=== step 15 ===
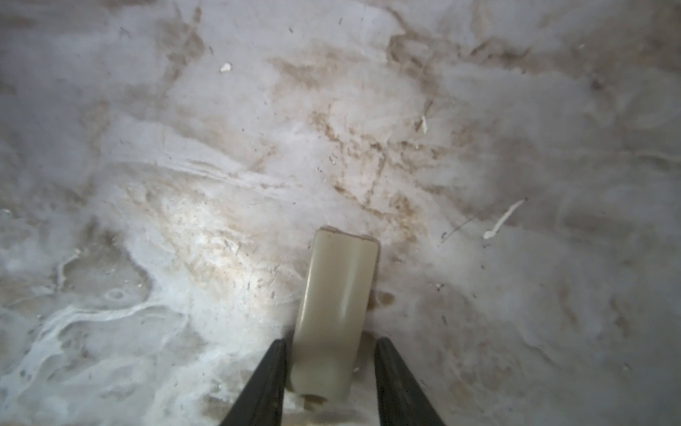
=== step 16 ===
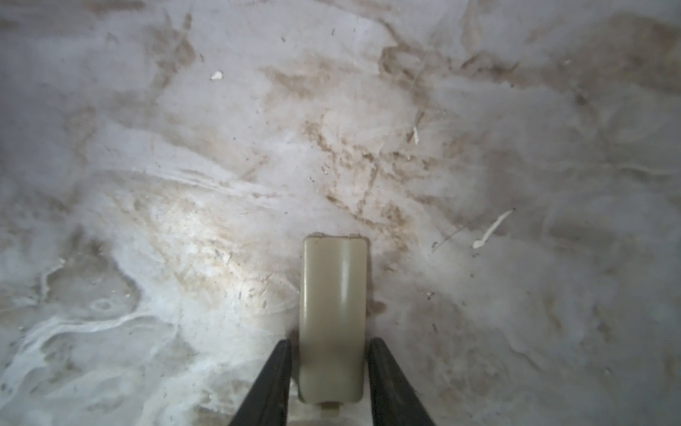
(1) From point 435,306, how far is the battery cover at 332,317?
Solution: 0.040m
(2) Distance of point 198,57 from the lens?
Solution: 0.083m
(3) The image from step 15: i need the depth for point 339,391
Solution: 0.093m
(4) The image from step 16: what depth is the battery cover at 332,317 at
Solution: 0.088m
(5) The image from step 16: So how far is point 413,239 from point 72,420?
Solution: 0.154m
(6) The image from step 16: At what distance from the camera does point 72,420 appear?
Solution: 0.098m
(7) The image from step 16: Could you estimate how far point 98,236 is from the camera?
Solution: 0.089m
